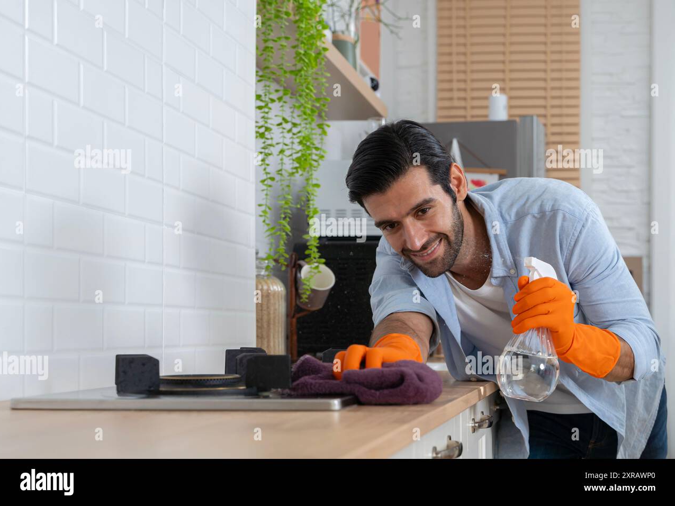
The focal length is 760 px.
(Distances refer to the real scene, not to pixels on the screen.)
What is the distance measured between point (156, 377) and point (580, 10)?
4.13 metres

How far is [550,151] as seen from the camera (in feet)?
14.4

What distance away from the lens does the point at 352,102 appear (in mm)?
3004

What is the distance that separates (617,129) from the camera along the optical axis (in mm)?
4367

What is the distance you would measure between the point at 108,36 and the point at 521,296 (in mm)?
841

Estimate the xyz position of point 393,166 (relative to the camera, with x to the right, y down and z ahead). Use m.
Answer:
(0.11, -0.17, 1.49)

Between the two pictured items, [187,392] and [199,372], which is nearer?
[187,392]

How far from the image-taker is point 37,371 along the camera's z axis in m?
1.15

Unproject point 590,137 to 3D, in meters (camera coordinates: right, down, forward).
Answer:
(1.46, -0.67, 4.39)

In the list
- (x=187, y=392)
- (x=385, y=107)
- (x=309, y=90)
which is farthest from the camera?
(x=385, y=107)

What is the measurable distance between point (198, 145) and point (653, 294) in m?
3.24

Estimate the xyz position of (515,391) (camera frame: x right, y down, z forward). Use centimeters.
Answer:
(28, 22, 120)

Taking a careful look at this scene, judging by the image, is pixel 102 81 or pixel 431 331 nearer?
pixel 102 81

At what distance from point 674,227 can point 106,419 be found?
3921mm

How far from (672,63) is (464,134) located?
1311mm

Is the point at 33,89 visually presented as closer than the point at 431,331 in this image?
Yes

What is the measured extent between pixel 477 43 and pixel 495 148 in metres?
0.96

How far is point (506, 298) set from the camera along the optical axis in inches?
59.7

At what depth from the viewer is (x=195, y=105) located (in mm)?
1666

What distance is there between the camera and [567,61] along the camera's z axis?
14.6 ft

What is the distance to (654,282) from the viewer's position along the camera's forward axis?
4.17 meters

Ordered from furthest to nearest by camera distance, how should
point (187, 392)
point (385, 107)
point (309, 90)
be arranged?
point (385, 107) > point (309, 90) > point (187, 392)

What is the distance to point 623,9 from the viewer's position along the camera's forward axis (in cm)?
442
